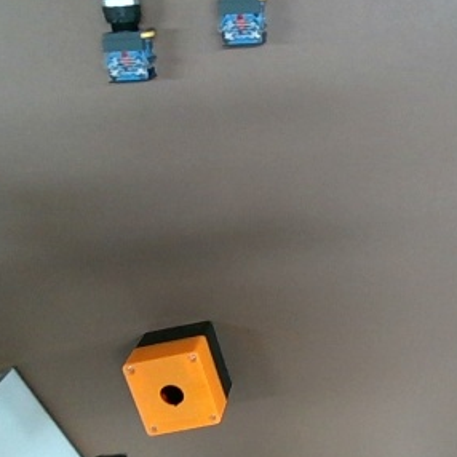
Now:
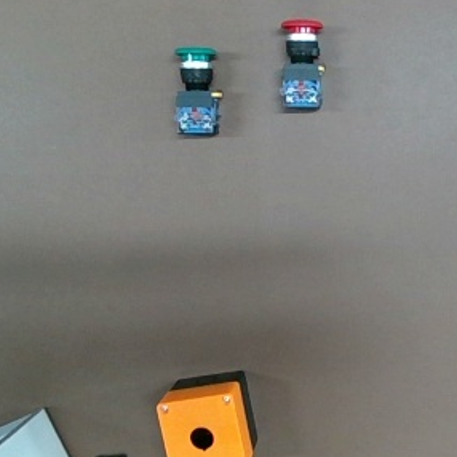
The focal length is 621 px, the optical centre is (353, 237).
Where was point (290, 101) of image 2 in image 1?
[229, 38]
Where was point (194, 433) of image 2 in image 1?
[163, 391]
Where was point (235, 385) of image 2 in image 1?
[201, 340]
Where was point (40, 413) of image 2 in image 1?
[10, 372]
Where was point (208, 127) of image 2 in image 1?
[142, 72]
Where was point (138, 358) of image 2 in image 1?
[101, 315]
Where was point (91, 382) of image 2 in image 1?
[57, 340]
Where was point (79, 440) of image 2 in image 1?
[54, 395]
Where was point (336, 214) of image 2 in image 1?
[292, 158]
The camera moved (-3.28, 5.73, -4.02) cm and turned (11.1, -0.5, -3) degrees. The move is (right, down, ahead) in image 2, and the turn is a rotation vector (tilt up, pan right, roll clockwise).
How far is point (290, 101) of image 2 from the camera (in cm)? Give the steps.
Match in image 1: (229, 38)
Lens distortion: small
Without the rotation = (229, 38) rotated by (-11.1, 0.5, 3) degrees = (247, 159)
Shift in y = 159 - 101 = 58 px
Pixels from centre = 159 - 237 = -78 px
Depth = (focal length * move down - pixels from centre * move ahead) / shift = (621 * 5.73 - (-78) * (-4.02)) / 58 = (3558.33 - 313.56) / 58 = 3244.77 / 58 = 55.9 cm
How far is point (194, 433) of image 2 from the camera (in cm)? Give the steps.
Match in image 1: (163, 391)
Lens distortion: small
Without the rotation = (163, 391) rotated by (-11.1, 0.5, 3) degrees = (144, 515)
Shift in y = 515 - 433 = 82 px
Pixels from centre = 515 - 237 = 278 px
Depth = (focal length * move down - pixels from centre * move ahead) / shift = (621 * 5.73 - 278 * (-4.02)) / 82 = (3558.33 - (-1117.56)) / 82 = 4675.89 / 82 = 57.0 cm
